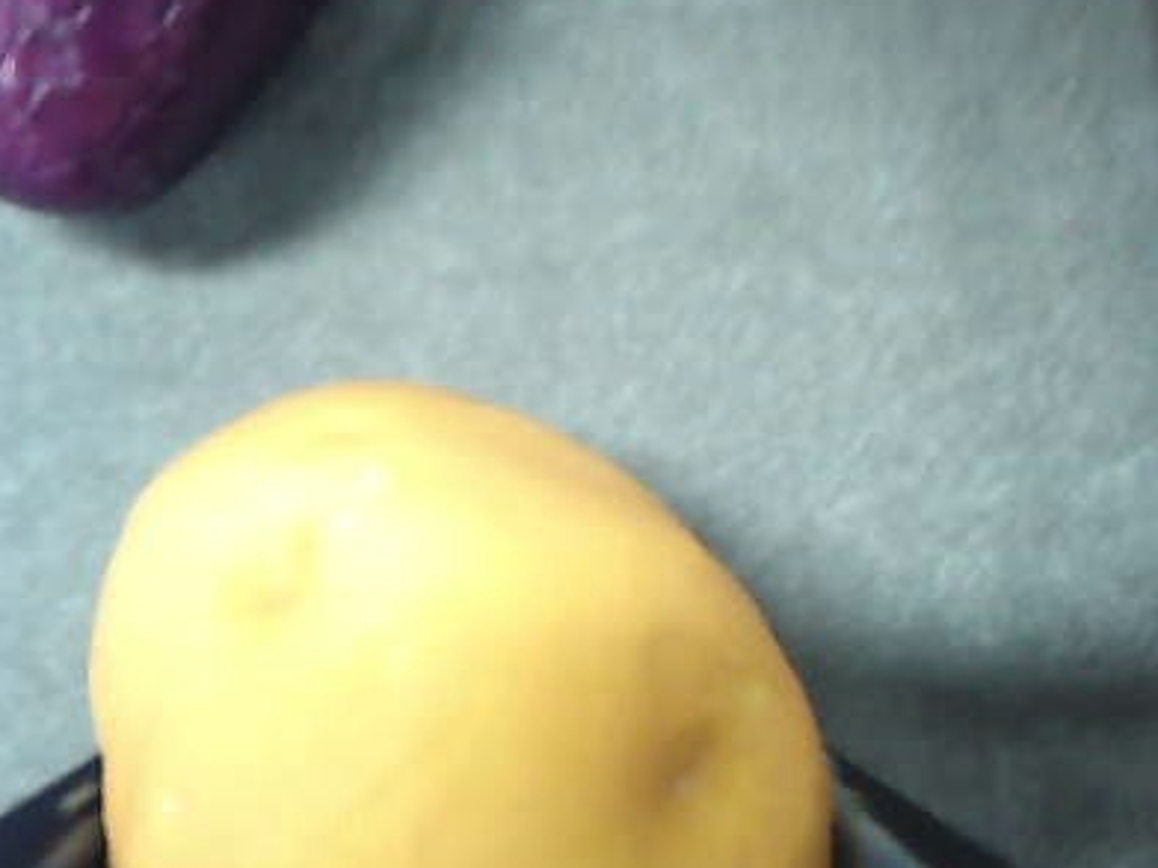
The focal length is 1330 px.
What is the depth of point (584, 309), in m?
0.153
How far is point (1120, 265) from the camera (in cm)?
15.7
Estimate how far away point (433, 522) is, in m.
0.095
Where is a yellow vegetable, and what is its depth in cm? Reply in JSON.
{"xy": [469, 780], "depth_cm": 8.9}
